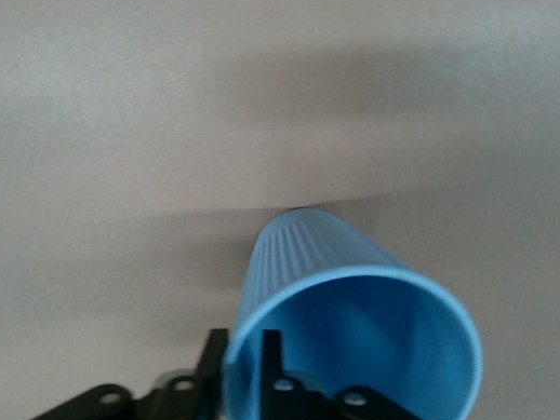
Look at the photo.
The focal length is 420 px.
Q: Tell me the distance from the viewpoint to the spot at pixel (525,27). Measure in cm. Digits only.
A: 20.3
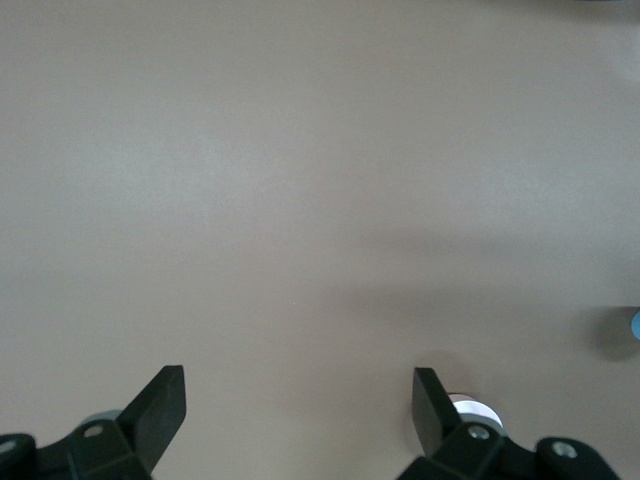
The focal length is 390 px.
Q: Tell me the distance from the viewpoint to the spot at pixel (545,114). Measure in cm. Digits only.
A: 57.4
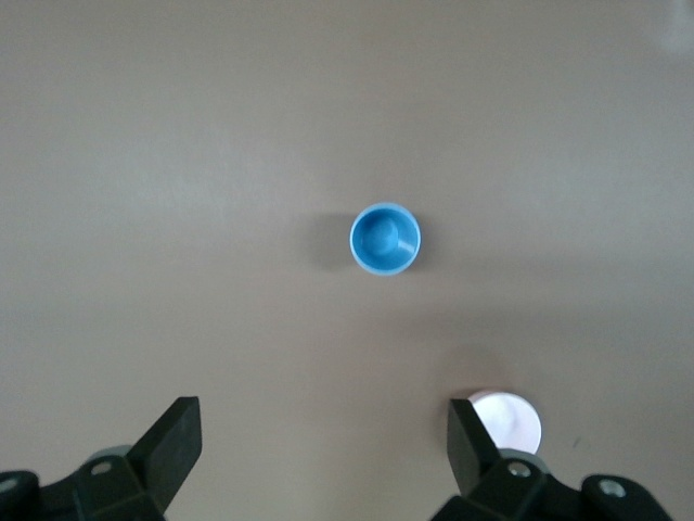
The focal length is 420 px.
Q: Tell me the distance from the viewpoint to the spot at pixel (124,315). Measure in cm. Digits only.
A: 61.8
